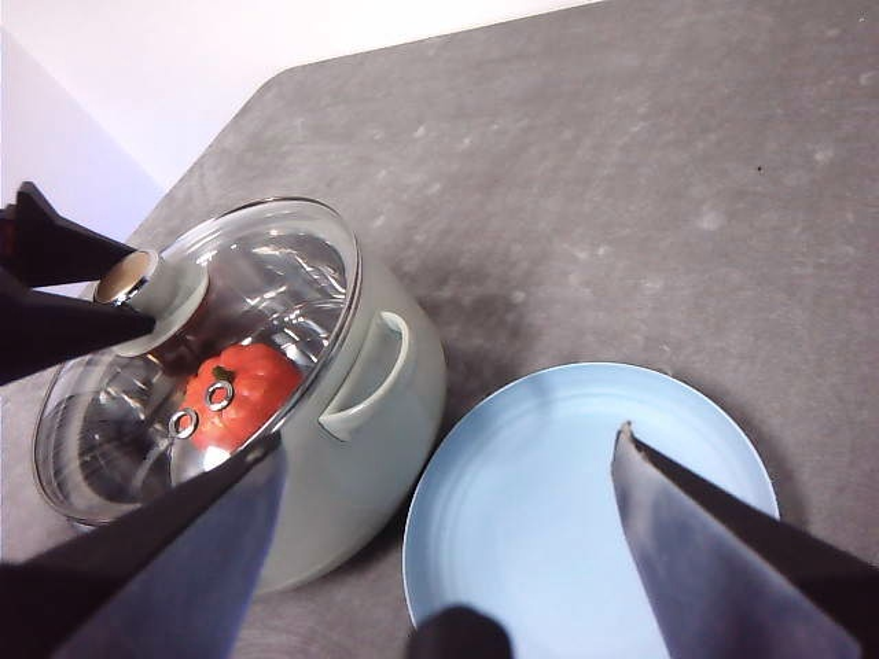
To center the plate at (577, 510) on the gripper's axis, what sideways and vertical motion is required in centimeters? Round it. -> 7 to the right / 15 down
How far does the camera sit from the pumpkin in centimeters? Round it. Just the number. -> 38
If we only count the gripper's forward direction, how far is the plate from the fingertips in centimeters? Round it. Just the number. -> 18
For alignment with the pumpkin, what lateral step should the arm take in centimeters? Round it. -> 13 to the left
